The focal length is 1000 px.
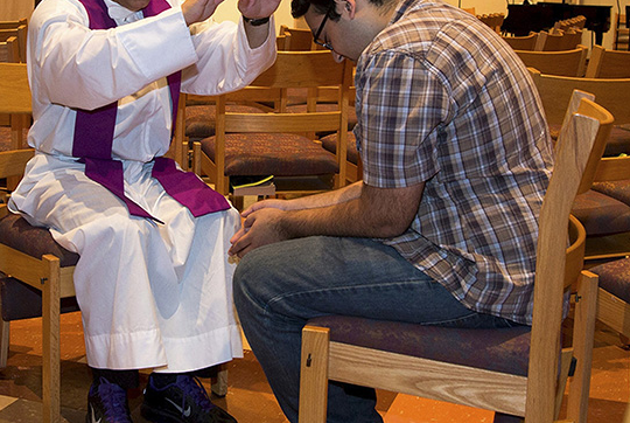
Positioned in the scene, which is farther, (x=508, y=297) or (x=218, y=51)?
(x=218, y=51)

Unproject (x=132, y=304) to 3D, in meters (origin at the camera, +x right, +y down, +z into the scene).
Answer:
(-0.43, 0.22, 2.36)

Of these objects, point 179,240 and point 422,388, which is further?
point 179,240

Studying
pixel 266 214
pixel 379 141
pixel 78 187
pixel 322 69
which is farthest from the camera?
pixel 322 69

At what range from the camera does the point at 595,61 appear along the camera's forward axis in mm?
3901

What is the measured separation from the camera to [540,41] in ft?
16.9

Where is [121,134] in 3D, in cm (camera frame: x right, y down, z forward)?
(-51, -20, 264)

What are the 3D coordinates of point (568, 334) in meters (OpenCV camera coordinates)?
(0.82, 0.39, 3.25)

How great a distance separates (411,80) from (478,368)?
54 centimetres

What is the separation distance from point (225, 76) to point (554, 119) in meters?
0.98

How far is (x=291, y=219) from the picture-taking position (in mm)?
2100

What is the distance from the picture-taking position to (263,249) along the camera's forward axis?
2067mm

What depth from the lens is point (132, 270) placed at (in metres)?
2.36

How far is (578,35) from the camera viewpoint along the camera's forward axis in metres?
6.47

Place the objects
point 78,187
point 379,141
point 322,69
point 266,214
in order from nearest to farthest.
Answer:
point 379,141, point 266,214, point 78,187, point 322,69

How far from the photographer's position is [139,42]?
7.68ft

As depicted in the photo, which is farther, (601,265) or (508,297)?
(601,265)

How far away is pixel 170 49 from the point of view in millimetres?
2357

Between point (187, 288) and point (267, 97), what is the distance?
1517 millimetres

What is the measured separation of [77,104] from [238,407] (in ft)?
2.97

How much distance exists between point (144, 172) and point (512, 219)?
1151mm

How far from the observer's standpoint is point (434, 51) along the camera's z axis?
1.79m

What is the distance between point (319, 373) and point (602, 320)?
0.78m
